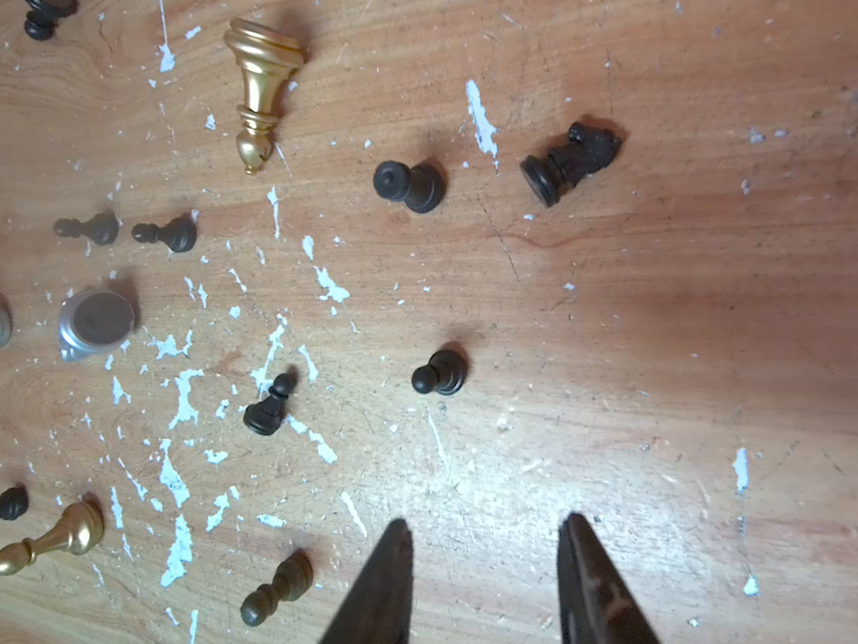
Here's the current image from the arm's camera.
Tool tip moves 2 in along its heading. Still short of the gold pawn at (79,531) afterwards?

Yes.

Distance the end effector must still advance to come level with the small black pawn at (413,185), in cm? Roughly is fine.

10 cm.

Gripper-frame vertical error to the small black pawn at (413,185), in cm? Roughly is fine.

Up: 4 cm.

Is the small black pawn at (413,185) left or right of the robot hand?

Left.

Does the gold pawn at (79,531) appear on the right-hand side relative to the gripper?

No.

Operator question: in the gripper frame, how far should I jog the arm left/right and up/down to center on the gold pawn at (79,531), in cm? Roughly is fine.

Left: 22 cm, down: 14 cm.

